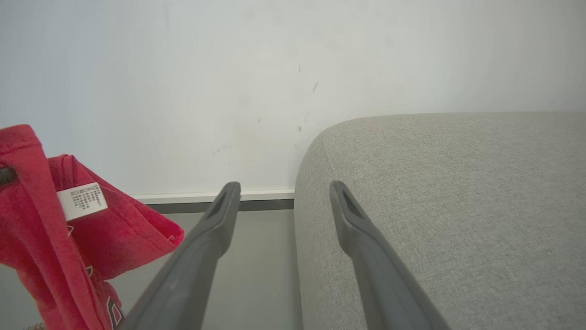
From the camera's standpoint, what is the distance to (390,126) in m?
0.305

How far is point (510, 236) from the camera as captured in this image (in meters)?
0.150

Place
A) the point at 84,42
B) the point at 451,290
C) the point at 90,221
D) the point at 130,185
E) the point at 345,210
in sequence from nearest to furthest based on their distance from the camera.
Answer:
1. the point at 345,210
2. the point at 451,290
3. the point at 90,221
4. the point at 84,42
5. the point at 130,185

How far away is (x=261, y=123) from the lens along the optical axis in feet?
1.601

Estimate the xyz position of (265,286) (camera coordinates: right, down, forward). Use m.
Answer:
(-0.059, 0.219, 0.476)

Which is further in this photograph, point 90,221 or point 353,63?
point 353,63

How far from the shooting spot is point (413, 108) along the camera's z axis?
481 millimetres

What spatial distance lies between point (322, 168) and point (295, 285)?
304mm

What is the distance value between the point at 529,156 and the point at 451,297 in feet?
0.639

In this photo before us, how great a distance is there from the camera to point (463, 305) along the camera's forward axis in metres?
0.127

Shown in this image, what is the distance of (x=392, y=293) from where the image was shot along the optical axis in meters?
0.059

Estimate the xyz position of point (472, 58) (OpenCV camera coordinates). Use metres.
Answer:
(0.358, -0.250, 0.422)

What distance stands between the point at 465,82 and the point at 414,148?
0.349 metres

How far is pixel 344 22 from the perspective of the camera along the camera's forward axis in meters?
0.383

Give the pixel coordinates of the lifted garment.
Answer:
(46,238)

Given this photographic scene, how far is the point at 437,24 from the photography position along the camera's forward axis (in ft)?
1.271

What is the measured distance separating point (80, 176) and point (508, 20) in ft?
2.282

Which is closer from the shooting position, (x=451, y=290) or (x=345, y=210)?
(x=345, y=210)
